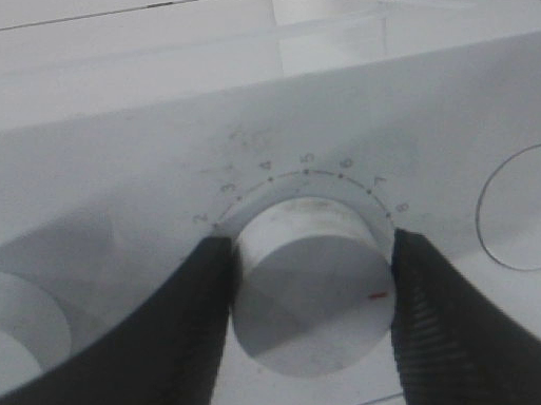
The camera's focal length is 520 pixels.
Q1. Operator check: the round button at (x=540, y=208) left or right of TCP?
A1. right

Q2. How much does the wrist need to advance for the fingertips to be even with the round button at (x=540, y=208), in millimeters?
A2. 20

